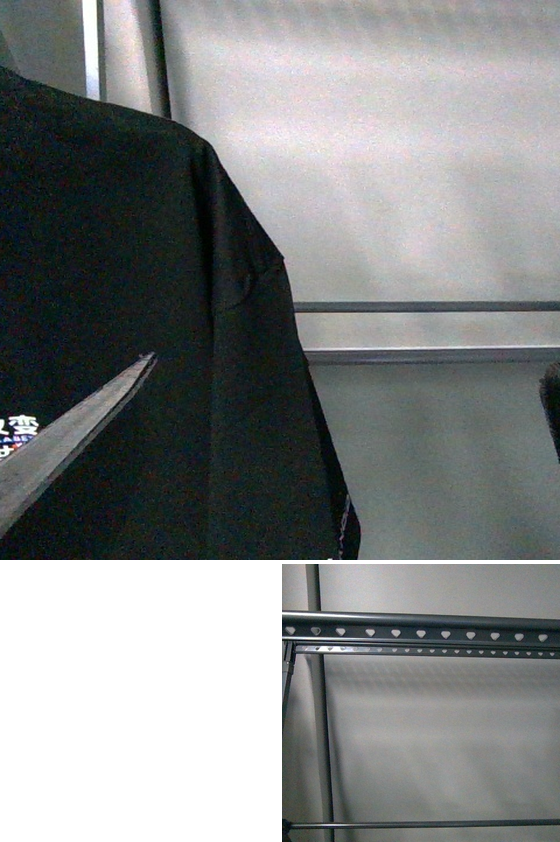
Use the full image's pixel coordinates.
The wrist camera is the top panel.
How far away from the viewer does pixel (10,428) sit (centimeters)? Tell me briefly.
Pixel (10,428) has a depth from the camera of 30.0 cm.
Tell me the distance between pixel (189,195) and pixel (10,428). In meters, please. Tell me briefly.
The 3D distance between pixel (189,195) and pixel (10,428) comes to 0.188 m.
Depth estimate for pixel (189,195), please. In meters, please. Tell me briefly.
Measured from the camera, pixel (189,195) is 0.264 m away.
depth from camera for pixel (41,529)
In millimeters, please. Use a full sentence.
From where the picture was taken, pixel (41,529) is about 64 mm away.
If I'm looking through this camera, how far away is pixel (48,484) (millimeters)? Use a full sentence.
From where the picture was taken, pixel (48,484) is about 65 mm away.
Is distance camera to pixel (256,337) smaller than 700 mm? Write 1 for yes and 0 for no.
1
